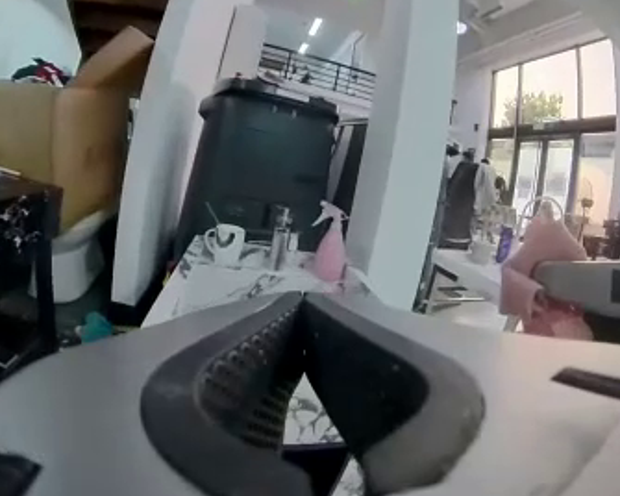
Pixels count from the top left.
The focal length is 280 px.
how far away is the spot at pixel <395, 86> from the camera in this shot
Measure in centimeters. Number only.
81.0
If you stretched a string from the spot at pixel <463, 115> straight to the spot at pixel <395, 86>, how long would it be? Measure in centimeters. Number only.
522.1
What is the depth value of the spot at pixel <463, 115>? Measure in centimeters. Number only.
475.4
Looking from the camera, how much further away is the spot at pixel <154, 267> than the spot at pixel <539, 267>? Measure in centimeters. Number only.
98.4
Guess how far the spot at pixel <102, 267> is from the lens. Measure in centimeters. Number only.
130.0
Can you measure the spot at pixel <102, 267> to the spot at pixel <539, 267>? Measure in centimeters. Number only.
166.6
